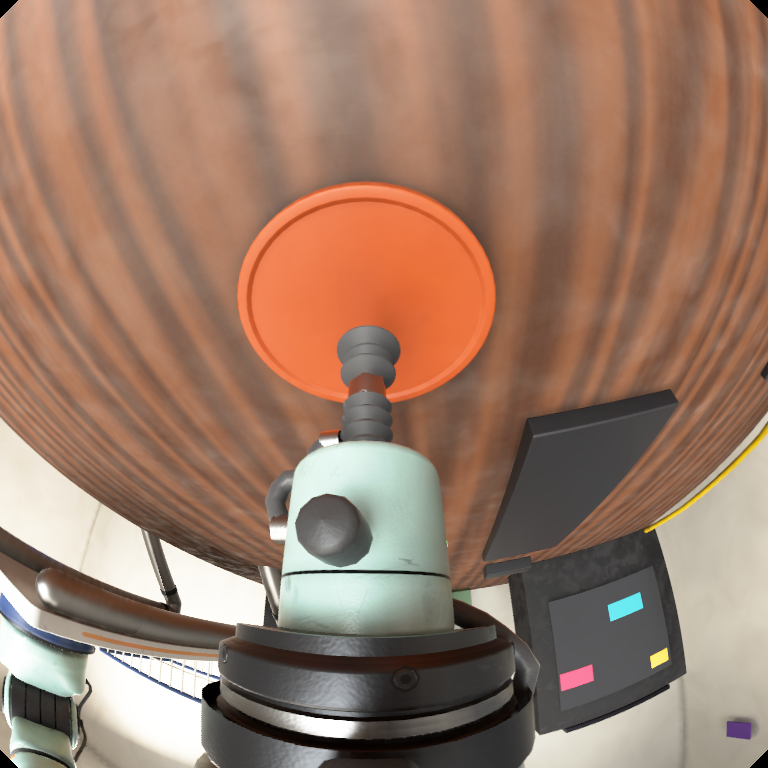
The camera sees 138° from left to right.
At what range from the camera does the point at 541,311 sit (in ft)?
0.50

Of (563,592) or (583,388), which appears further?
(563,592)

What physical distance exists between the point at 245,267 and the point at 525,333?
0.480ft

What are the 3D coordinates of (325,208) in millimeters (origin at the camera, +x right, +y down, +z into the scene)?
(-23, -68, 110)

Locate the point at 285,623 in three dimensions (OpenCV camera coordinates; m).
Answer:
(-0.019, 0.047, 0.049)

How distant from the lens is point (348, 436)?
0.304 ft

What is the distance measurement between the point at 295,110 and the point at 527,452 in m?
0.25

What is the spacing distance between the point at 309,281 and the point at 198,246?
0.191 feet

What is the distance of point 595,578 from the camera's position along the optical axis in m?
0.61

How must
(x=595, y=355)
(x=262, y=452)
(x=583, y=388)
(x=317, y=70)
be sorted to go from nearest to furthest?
(x=317, y=70) → (x=595, y=355) → (x=583, y=388) → (x=262, y=452)

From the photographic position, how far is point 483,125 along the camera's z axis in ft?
0.29

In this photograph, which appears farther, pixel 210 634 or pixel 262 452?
pixel 210 634

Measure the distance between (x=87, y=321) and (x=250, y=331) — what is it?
0.13 metres

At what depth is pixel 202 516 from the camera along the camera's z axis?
0.38 metres

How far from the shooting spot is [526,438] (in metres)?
0.22

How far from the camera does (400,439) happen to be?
0.23m

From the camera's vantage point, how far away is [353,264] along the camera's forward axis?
128 millimetres

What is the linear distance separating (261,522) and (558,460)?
363 mm

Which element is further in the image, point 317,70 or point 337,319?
point 337,319

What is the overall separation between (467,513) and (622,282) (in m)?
0.31

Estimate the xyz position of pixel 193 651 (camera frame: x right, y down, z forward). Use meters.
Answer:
(-0.295, 0.414, 0.307)

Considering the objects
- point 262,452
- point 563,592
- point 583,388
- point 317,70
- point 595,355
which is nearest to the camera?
point 317,70

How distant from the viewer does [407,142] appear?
9.7cm
